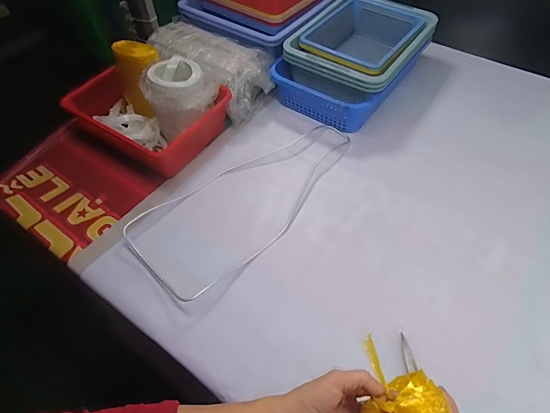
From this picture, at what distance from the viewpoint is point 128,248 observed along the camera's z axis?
81.5 centimetres

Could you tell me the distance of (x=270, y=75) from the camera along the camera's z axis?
996 mm

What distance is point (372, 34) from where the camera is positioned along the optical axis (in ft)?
4.201

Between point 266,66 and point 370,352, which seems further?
point 266,66

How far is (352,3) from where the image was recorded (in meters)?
1.208

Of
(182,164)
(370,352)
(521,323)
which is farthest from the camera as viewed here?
(182,164)

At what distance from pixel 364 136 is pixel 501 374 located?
61.3 centimetres

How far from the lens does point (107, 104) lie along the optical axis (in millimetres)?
1026

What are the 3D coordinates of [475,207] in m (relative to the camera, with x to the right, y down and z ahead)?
(0.448, 0.002, 0.844)

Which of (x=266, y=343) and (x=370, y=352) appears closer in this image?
(x=370, y=352)

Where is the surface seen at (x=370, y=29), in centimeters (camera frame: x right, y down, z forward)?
(32.0, -59.4, 126.9)

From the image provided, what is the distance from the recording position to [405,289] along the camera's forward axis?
748mm

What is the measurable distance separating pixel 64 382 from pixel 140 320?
0.235 m

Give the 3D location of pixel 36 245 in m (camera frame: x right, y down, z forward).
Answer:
(-0.502, 0.082, 0.792)

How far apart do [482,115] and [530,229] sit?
1.206 ft

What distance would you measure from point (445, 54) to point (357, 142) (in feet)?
1.784

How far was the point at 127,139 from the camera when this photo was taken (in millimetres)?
889

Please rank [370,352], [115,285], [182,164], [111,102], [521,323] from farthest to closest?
[111,102] → [182,164] → [115,285] → [521,323] → [370,352]

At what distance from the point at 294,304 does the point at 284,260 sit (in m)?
0.091

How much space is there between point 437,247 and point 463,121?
16.57 inches

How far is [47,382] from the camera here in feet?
2.548

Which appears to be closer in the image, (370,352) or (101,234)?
(370,352)

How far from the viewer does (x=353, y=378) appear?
0.384 metres
